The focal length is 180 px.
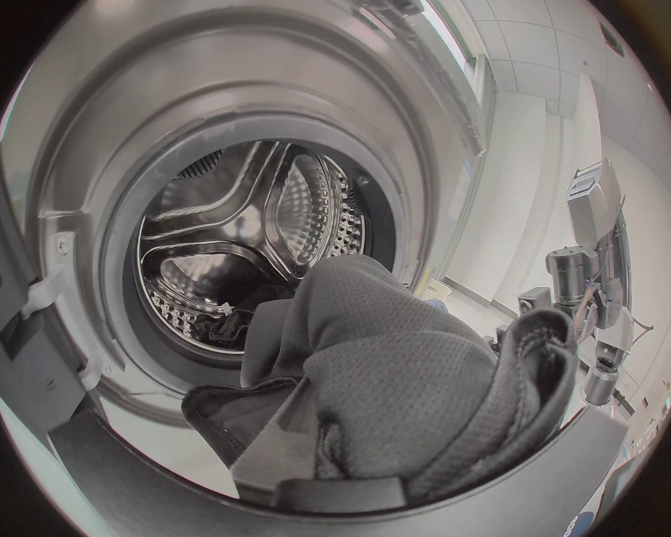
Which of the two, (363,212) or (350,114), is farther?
(363,212)

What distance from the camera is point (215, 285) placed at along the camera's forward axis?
38.9 centimetres

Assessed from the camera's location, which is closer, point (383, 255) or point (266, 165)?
point (383, 255)

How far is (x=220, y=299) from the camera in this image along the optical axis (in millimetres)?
412

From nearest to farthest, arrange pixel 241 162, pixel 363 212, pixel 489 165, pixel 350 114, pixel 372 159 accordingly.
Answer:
pixel 350 114 < pixel 372 159 < pixel 363 212 < pixel 241 162 < pixel 489 165

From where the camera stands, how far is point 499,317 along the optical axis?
1.577 metres

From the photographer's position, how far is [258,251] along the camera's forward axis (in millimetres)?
407

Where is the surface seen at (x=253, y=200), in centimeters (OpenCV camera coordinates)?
(-16.8, -13.9, 34.5)

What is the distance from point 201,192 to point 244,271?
0.204 meters

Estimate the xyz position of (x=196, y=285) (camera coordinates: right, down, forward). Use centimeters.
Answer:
(-32.5, 4.0, 36.4)

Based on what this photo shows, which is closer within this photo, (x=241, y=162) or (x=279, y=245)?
(x=241, y=162)

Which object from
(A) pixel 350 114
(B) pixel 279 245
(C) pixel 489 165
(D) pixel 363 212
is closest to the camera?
(A) pixel 350 114

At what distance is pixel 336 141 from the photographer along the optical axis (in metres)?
0.115

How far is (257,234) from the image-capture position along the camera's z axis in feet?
1.258

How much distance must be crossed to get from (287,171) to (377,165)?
0.988ft

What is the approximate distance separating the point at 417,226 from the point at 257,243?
1.089 feet

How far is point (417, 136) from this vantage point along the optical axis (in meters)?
0.156

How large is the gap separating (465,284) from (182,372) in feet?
8.387

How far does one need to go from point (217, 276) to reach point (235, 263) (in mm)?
54

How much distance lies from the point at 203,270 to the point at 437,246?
1.586ft

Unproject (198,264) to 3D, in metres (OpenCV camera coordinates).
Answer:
(-0.304, -0.008, 0.346)

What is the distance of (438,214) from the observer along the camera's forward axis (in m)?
0.242

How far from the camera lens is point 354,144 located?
0.408ft
